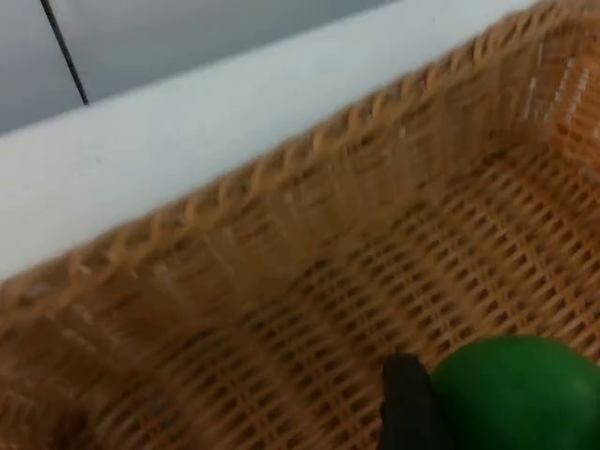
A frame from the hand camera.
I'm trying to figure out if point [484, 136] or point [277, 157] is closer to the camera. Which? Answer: point [277, 157]
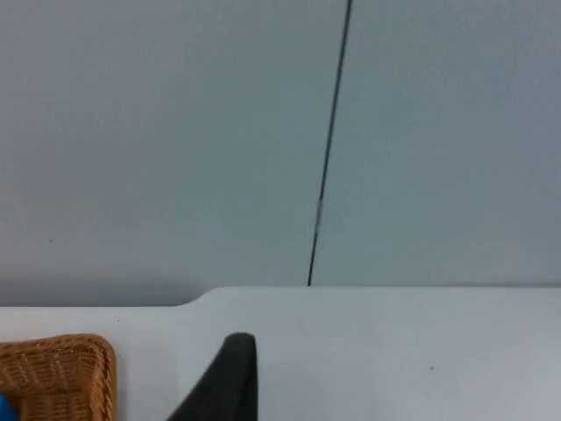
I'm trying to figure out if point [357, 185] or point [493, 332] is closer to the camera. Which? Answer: point [357, 185]
